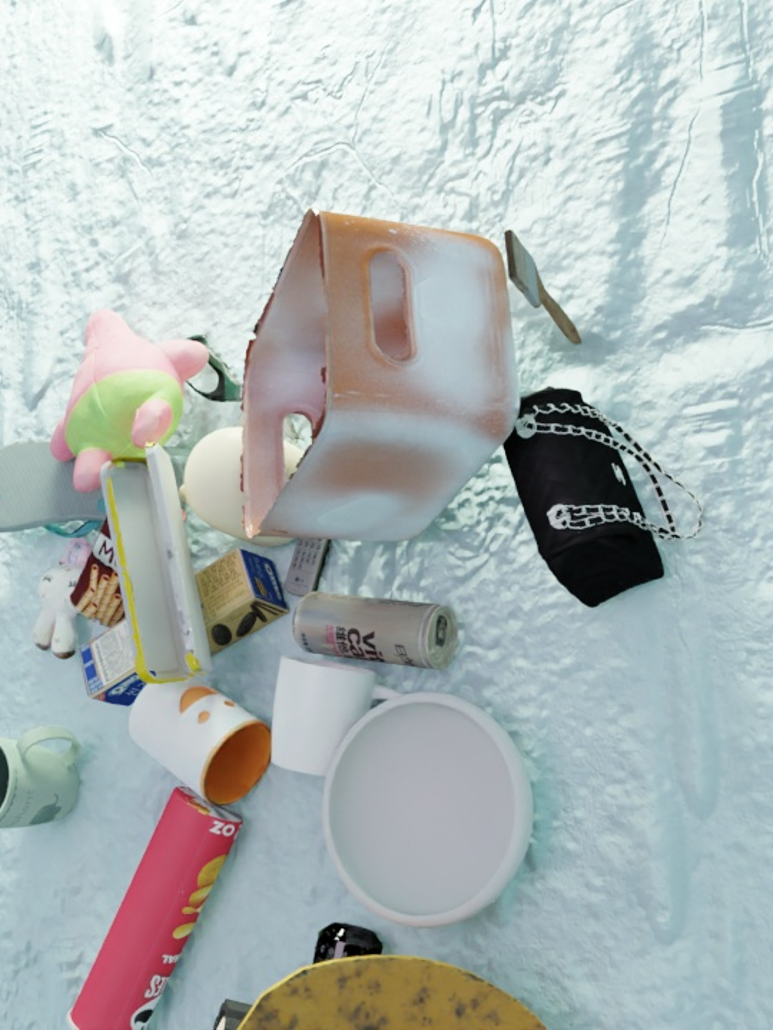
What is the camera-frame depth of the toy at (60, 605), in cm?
131.3
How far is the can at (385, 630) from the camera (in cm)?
110.1
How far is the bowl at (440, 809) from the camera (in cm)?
102.3
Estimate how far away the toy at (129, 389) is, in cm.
129.2
